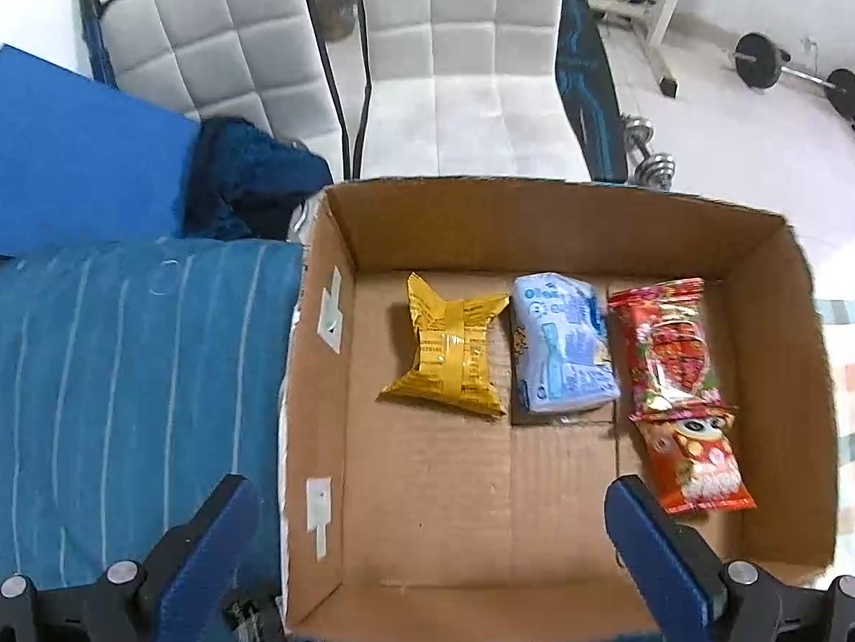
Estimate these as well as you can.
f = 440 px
> Which side of the yellow packet at pixel (448,350), left or right from the camera's view, can a gripper come in from sideways with no risk of bumping the panda-print packet at pixel (697,459)?
left
> From the camera's view, which side of the yellow packet at pixel (448,350) should you push, left or right, to slide it away from the red packet at pixel (668,347)?
right
> To slide the red packet at pixel (668,347) away from the centre of the photo, which side of it should I push, left or right?
left
> Looking at a transparency of this image from the side where it reads correctly, is the pale blue packet at pixel (560,350) to the left or right?
right
